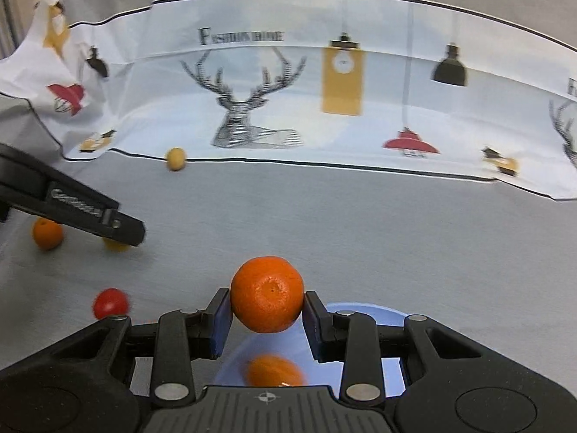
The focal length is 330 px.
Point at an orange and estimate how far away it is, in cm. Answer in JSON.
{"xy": [267, 290], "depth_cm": 13.2}
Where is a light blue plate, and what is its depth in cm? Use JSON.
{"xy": [291, 344], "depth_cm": 23.2}
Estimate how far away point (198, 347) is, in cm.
9.5
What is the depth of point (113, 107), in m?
0.512
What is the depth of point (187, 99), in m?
0.497
